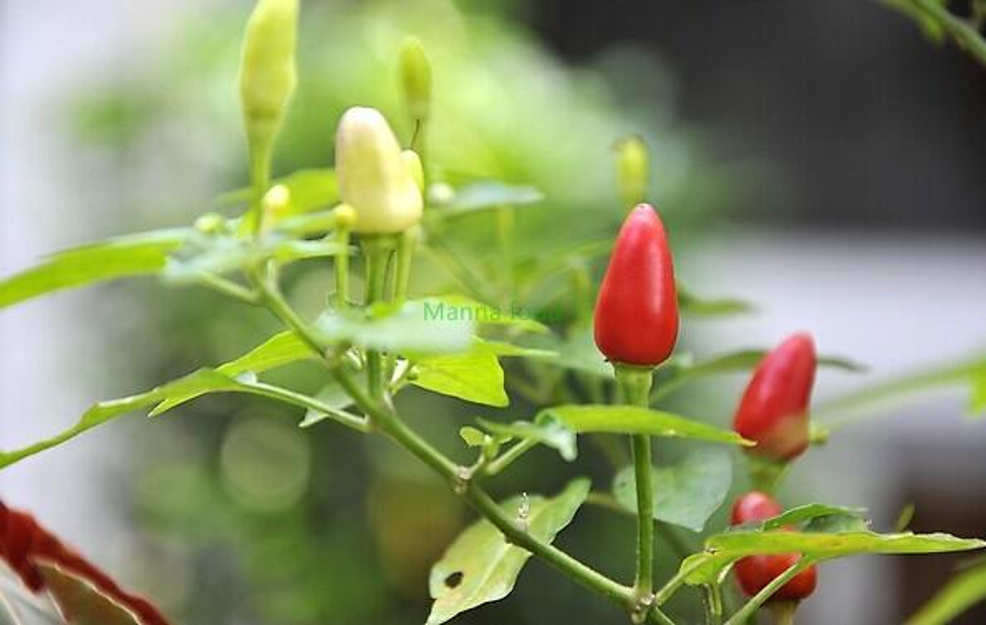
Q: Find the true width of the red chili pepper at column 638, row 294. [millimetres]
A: 12 millimetres
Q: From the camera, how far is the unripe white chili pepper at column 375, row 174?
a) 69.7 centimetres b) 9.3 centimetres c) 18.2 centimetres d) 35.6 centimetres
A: d
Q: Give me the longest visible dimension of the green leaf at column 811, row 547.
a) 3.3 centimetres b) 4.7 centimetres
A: b
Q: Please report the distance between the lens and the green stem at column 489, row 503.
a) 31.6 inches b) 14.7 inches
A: b
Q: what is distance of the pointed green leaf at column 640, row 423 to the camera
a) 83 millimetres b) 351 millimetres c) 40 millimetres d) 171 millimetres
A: b
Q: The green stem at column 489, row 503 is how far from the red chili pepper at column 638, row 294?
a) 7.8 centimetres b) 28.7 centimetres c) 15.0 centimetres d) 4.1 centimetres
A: d
